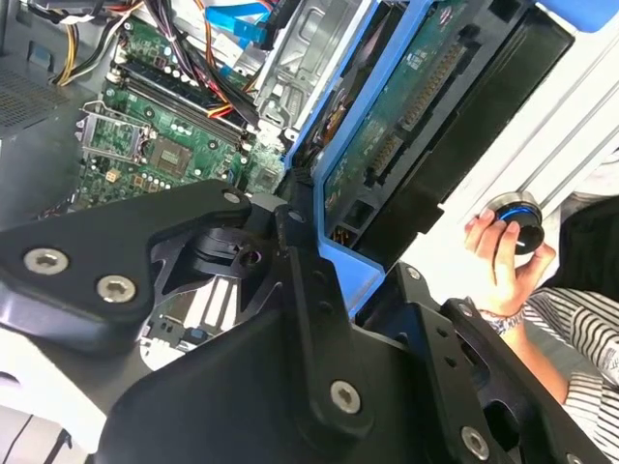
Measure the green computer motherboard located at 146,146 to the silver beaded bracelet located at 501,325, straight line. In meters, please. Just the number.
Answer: 0.506
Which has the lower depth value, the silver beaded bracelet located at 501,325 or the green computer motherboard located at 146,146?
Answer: green computer motherboard
